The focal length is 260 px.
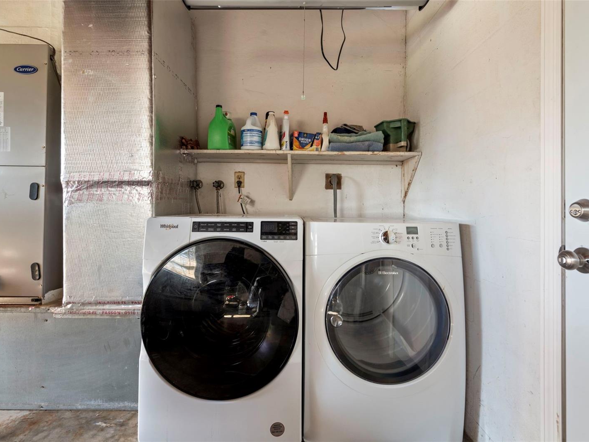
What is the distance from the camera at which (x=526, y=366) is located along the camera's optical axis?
37.0 inches

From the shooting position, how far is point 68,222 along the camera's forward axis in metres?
1.30

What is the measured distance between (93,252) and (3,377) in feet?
3.13

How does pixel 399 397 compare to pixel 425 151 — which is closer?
pixel 399 397

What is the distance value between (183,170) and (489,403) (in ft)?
6.40

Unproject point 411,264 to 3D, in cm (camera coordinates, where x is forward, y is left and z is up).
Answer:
(113, -51, -19)

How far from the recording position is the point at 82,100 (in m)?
1.29

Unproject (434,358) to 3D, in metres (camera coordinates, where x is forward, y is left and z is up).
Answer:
(1.11, -0.60, -0.59)

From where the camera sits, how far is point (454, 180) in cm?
131

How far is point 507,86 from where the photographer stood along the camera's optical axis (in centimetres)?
101

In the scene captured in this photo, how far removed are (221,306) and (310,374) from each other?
1.58ft

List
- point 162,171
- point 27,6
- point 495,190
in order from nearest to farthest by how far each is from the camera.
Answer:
point 495,190
point 162,171
point 27,6

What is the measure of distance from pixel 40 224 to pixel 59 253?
0.66 ft

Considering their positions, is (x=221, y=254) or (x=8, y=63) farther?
(x=8, y=63)

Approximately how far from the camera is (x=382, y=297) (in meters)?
1.14

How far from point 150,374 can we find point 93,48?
5.18ft

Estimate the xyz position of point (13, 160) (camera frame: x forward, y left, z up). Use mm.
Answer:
(1428, 1568, 336)

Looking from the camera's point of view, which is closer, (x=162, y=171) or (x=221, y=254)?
(x=221, y=254)

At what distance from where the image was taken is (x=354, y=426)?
3.62 feet

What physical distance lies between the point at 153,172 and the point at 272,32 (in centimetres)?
134

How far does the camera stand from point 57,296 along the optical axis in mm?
1526

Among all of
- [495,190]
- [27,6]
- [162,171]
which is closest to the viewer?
[495,190]

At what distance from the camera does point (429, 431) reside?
1.11 m
